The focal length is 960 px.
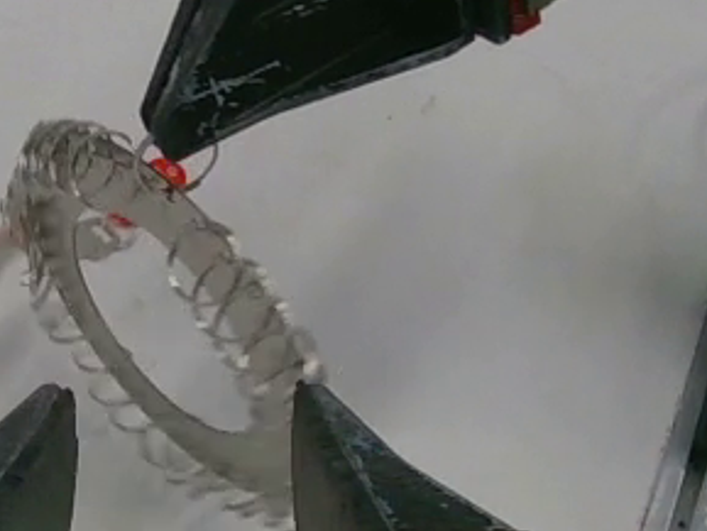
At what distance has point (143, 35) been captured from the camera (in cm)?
55.4

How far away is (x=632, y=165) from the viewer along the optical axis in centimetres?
54.4

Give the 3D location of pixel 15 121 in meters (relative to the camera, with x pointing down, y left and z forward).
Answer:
(-0.079, 0.182, 0.499)

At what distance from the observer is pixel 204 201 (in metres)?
0.483

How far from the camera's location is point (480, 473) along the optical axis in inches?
16.44

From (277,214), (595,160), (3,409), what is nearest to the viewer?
(3,409)

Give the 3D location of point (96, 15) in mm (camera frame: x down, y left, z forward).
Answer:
(-149, 153, 559)

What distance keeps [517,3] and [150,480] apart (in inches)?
9.80

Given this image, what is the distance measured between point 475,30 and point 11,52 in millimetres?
372

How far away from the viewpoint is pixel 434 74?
56.6 cm

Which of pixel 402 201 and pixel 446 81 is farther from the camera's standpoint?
pixel 446 81

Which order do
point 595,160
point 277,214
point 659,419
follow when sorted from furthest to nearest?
point 595,160 > point 277,214 > point 659,419

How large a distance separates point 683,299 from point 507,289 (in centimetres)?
8.5

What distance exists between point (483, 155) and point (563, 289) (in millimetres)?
91

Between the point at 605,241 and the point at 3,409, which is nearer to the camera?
the point at 3,409

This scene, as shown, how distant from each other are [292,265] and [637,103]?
0.233 metres

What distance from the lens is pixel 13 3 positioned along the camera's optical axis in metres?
0.555

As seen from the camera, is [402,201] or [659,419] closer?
[659,419]

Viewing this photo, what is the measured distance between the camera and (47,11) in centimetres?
55.6

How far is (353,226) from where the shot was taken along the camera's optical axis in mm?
489

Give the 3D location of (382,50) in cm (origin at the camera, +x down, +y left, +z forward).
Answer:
(-5.3, -0.6, 24.1)

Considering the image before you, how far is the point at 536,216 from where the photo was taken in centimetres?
51.1

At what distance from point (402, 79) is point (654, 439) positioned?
0.240 meters
